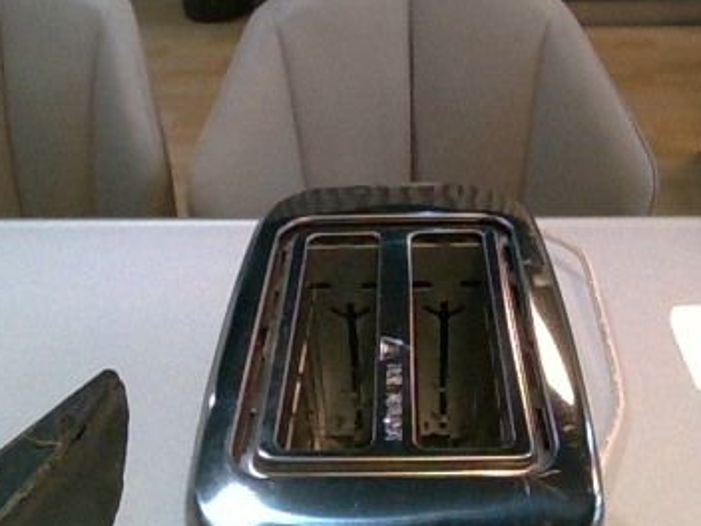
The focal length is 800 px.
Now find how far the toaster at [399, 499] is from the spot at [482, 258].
16.5 cm
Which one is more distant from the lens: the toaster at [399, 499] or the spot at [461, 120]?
the spot at [461, 120]
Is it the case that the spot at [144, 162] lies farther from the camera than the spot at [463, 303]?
yep
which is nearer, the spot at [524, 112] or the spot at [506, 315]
the spot at [506, 315]
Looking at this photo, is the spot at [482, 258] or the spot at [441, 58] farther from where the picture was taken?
the spot at [441, 58]
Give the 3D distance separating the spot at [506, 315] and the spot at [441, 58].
59.8 cm
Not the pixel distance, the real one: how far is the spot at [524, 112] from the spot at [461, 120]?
7.3 cm
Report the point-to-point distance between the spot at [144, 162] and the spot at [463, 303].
56.0 cm
